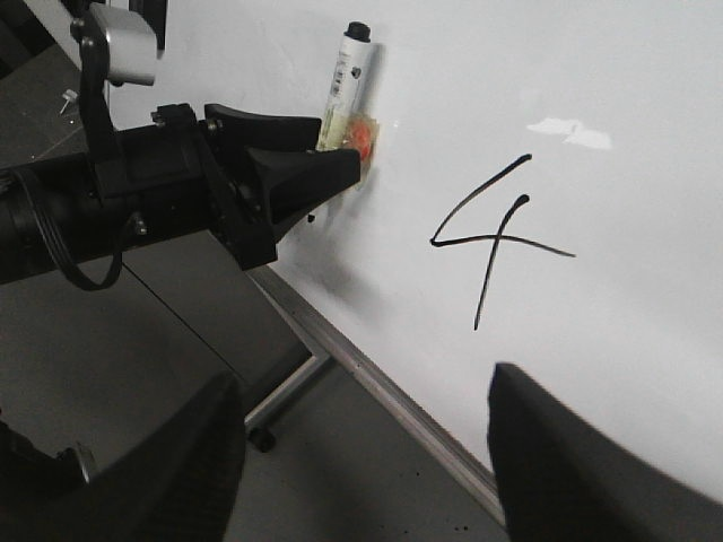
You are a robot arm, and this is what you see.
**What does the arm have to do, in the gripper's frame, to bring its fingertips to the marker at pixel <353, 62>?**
0.005 meters left, then 0.065 meters up, then 0.240 meters forward

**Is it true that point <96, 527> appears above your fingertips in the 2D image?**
no

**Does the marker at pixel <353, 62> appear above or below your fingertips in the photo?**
above

